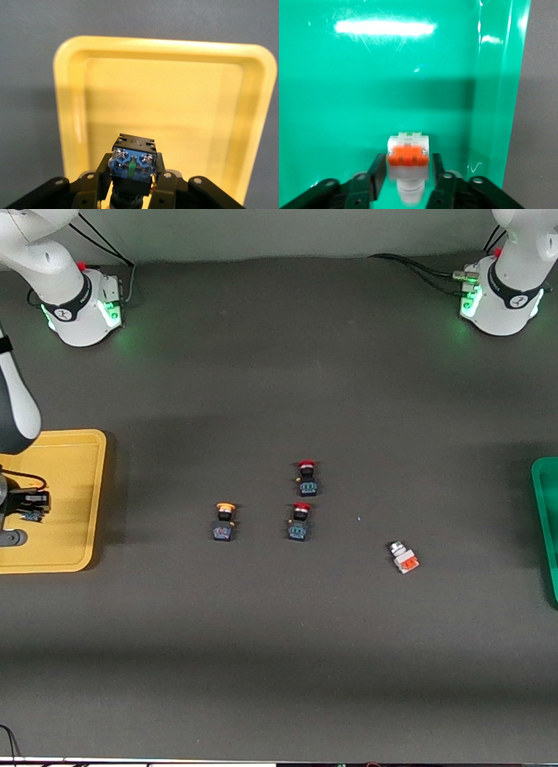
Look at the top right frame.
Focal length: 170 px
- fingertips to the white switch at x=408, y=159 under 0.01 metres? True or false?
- false
